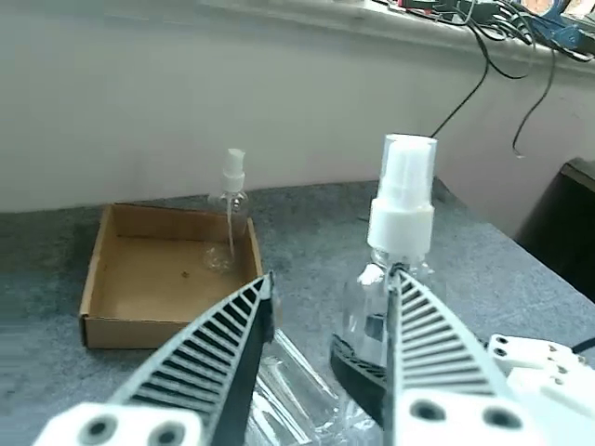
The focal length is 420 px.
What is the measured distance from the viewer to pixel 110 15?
1.266 feet

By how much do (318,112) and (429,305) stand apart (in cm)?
49.7

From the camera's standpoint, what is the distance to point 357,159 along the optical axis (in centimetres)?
67.0

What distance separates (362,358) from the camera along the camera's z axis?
6.97 inches

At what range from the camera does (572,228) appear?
3.664 ft

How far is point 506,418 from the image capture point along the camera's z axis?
2.93 inches

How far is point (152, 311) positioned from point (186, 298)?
0.035m

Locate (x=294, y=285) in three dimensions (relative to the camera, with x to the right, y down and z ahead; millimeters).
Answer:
(-3, 67, 457)

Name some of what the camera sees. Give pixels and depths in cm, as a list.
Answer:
- white ledge (372, 20): 50.8 cm

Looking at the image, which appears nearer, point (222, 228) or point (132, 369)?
point (132, 369)

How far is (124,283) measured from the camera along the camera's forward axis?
39.9 cm

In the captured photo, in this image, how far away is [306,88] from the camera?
0.543 m

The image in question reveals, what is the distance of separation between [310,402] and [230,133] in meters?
0.331

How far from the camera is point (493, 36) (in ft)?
2.076

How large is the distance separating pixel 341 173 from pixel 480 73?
0.279 metres

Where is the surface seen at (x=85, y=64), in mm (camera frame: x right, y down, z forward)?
(-202, -152, 402)

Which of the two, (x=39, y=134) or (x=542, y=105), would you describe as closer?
(x=39, y=134)

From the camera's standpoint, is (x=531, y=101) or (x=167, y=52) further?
(x=531, y=101)
